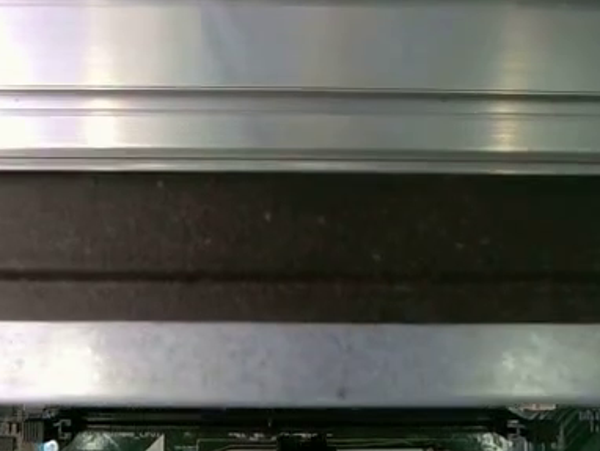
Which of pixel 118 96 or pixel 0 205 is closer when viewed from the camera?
pixel 0 205

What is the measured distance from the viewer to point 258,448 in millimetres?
196

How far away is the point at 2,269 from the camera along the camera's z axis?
4.8 centimetres

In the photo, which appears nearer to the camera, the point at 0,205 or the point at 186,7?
the point at 0,205

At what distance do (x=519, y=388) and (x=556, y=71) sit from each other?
9.00 inches

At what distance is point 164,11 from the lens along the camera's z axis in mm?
241

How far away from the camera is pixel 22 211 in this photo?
48mm

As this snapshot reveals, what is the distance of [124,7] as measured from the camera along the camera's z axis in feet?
0.786

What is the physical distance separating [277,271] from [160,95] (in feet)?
0.682

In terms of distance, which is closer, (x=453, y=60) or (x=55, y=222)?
(x=55, y=222)

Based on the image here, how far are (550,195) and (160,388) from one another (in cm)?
3.5

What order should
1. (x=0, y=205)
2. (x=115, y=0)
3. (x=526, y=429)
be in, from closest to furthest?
(x=0, y=205) → (x=526, y=429) → (x=115, y=0)

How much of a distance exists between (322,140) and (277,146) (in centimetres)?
1.8

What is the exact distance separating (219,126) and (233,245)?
0.663 feet

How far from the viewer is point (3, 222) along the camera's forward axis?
48 mm

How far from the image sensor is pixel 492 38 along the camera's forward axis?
0.249m

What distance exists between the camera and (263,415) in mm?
197

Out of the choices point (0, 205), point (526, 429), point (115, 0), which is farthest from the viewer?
point (115, 0)

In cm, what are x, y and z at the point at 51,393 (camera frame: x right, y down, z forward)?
(-2.0, 1.4, 4.9)

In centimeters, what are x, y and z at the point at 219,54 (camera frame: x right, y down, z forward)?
(-3.1, -6.6, 24.3)

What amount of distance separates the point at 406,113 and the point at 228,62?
7.2 cm

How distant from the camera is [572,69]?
0.824 ft

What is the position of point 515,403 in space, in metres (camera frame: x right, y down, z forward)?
(0.018, 0.015, 0.052)
